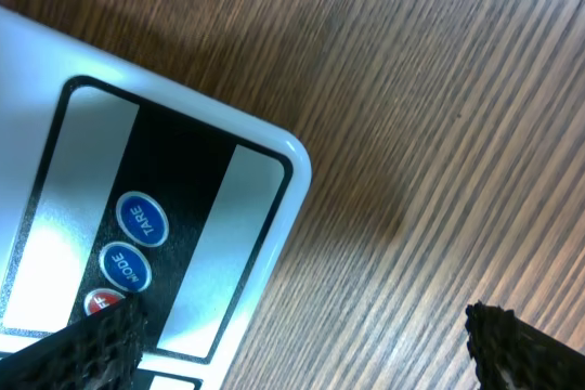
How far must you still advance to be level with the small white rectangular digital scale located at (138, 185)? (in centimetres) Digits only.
0.7

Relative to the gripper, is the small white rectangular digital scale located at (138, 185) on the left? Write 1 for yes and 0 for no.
1

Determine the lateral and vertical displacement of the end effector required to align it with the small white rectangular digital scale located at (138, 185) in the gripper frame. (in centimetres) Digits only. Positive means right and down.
[-4.2, -3.7]

